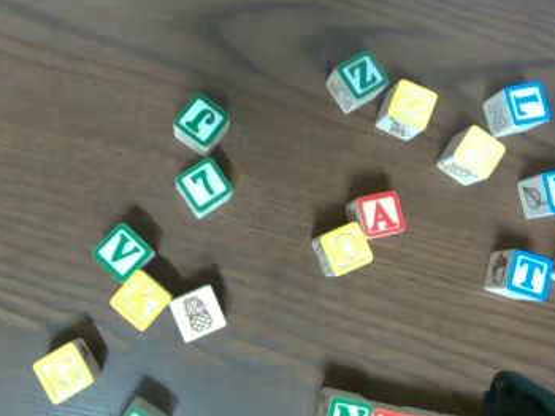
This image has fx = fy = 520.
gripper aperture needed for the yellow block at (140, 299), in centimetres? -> Probably around 3.0cm.
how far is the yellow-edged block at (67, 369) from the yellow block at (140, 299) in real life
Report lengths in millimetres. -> They're about 65mm apart.
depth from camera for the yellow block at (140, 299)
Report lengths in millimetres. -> I'd estimate 343mm.
